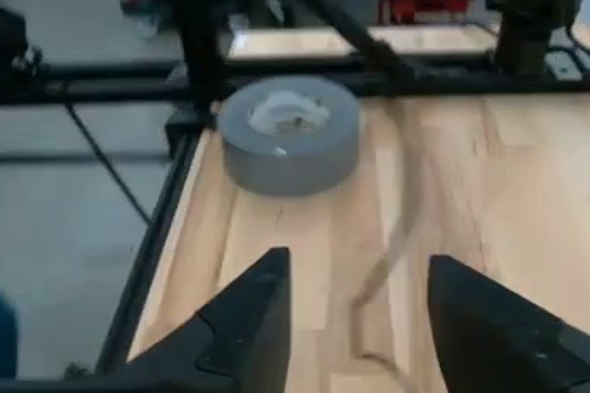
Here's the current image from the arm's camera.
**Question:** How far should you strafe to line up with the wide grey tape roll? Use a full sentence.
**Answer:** The left-right offset of the wide grey tape roll with respect to the end effector is 3.8 cm left.

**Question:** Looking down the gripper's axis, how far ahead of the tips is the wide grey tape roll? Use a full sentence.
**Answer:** Counting only the direction the gripper points, the wide grey tape roll is ahead of the jaw tips by 42.8 cm.

